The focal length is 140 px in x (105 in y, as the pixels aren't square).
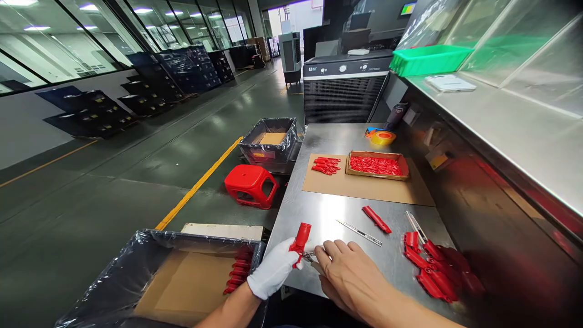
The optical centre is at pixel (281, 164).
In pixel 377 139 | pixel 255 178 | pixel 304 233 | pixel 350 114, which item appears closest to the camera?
pixel 304 233

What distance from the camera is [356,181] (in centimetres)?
65.3

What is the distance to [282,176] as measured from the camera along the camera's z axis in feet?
5.084

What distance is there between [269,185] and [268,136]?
70.2cm

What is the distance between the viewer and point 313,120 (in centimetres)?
149.2

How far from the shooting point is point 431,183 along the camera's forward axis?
57.2 cm

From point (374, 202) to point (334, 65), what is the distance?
119.2 cm

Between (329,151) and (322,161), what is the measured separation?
0.433 ft

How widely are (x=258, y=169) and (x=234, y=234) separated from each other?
631 mm

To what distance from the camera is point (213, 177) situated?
1.931 metres

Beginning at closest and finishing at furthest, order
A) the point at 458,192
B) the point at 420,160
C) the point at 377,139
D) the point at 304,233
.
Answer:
the point at 304,233, the point at 458,192, the point at 420,160, the point at 377,139

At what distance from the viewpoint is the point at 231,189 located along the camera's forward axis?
1.215 m

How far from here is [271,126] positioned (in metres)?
1.465

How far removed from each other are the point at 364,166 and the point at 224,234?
88.5 centimetres

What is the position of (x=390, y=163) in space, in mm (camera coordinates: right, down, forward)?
(531, -8, 700)

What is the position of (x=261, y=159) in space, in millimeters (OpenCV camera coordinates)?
(-177, -58, 1258)

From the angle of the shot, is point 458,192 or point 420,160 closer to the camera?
point 458,192

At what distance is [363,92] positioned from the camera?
1.130 metres

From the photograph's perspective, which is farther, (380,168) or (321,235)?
(380,168)

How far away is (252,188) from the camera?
44.98 inches

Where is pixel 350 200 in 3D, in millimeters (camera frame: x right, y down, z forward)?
(285, 196, 598)

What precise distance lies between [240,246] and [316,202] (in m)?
0.362

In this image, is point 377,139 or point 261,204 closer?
point 377,139
